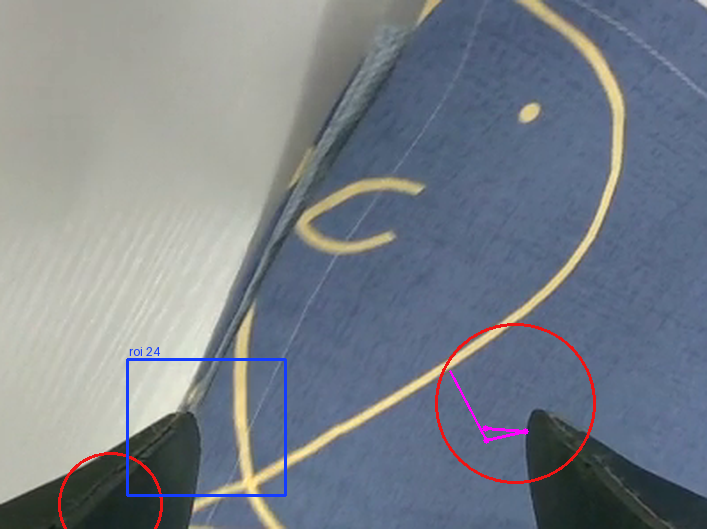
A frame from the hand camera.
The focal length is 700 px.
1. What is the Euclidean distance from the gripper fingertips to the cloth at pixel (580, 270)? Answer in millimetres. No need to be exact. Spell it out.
One hundred thirty-nine millimetres.
